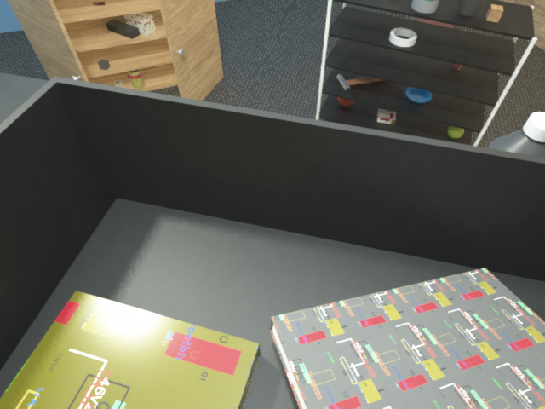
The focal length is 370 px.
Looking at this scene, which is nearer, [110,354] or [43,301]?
[110,354]

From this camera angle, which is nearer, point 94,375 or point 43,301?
point 94,375

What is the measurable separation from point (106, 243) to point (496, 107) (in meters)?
1.449

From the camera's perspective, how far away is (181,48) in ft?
5.604

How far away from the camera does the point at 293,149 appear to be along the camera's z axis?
0.345m

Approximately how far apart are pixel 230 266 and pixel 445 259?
248mm

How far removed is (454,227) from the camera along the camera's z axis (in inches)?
14.65

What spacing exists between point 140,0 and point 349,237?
1.883m

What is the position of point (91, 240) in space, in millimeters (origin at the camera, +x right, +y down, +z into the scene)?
(-209, 42, 445)

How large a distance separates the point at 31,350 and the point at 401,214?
1.260 ft

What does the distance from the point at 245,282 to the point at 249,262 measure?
26mm

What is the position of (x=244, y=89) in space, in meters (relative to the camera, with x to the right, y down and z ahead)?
(-0.151, -0.643, 2.090)

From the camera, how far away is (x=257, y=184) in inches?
15.62

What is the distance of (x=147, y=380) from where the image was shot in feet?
1.040

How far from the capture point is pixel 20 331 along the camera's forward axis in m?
0.372

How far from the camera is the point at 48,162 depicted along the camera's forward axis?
0.364 metres

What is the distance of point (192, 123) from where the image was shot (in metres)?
0.352

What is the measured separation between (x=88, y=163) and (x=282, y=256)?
0.237m

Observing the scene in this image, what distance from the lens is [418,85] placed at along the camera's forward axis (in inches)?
56.44

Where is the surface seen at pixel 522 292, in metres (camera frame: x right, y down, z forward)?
(0.279, 0.098, 0.395)
